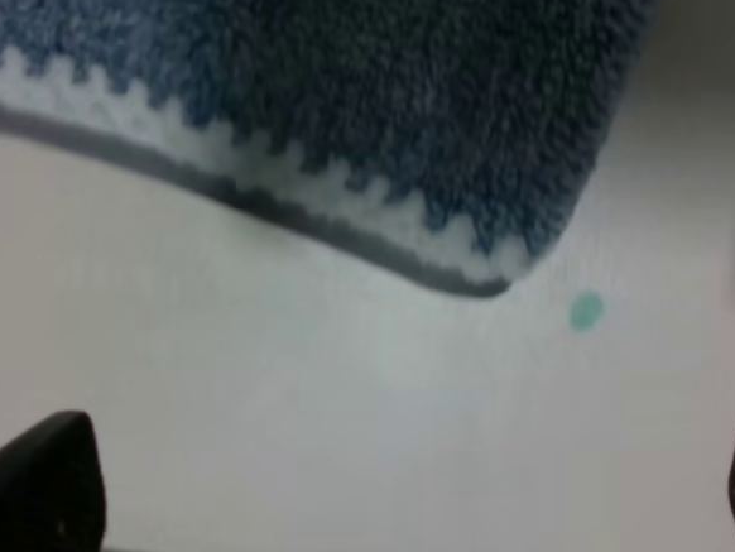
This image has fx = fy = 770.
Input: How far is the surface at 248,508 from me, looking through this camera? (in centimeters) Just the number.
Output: 20.1
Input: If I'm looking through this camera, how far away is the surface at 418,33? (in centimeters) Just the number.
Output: 13.2
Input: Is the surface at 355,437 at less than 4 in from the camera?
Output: no
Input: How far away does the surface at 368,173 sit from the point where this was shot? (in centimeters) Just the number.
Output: 14.5
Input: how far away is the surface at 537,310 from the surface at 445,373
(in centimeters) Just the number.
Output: 2.6
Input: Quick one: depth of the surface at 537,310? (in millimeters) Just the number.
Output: 157
